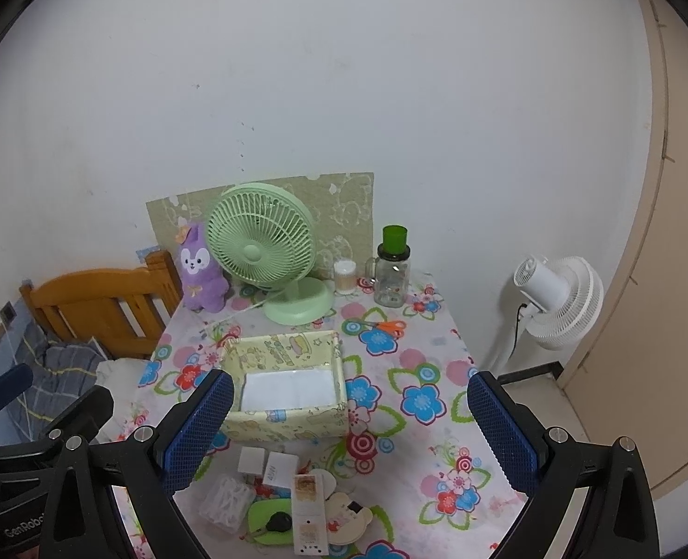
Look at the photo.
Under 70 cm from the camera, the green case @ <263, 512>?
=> Yes.
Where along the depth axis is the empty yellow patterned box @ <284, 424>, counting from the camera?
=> 35.7 cm.
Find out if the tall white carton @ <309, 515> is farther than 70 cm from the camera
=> No.
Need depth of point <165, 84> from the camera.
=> 45.2 cm.
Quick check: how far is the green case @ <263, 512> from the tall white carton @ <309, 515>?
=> 7.6 cm.
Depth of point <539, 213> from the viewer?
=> 70.3 cm.
